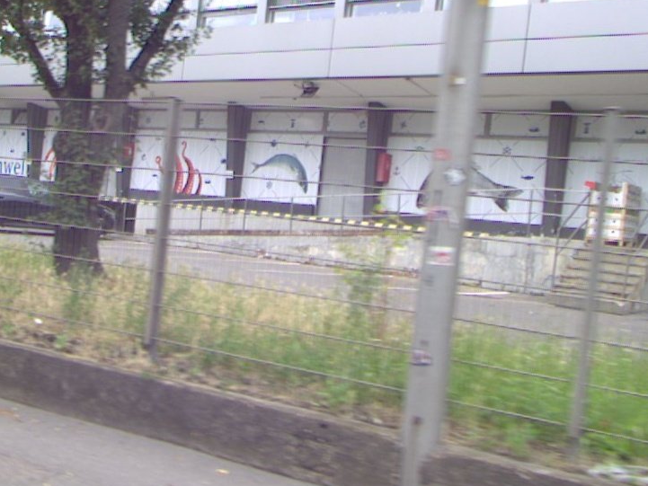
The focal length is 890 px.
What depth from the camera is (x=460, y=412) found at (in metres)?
4.76

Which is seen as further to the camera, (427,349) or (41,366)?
(41,366)

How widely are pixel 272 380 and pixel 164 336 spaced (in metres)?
1.12

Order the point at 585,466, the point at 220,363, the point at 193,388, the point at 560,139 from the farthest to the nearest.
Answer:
1. the point at 560,139
2. the point at 220,363
3. the point at 193,388
4. the point at 585,466

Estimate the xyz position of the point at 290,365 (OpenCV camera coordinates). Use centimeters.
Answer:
(-20, 69, 521)

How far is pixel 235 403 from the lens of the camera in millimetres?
4813

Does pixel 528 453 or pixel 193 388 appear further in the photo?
pixel 193 388

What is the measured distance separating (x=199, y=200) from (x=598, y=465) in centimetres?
2458

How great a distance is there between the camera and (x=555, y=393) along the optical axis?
15.9 ft

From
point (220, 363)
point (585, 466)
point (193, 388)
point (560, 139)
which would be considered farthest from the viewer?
point (560, 139)

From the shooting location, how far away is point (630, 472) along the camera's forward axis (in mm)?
4246

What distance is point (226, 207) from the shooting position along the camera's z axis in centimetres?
2730

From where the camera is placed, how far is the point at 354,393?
16.1ft

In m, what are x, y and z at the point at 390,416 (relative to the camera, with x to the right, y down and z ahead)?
(0.35, 0.89, 4.79)

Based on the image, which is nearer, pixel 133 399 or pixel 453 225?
pixel 453 225

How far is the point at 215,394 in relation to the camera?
497 cm

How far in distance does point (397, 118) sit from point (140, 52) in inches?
664

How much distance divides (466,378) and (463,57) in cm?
180

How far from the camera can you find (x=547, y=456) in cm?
439

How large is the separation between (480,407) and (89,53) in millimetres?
5180

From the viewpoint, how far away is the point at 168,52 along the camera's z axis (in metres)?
8.41

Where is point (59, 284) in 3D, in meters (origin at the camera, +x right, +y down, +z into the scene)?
(-2.07, 0.31, 6.75)

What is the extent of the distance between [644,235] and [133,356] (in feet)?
57.1
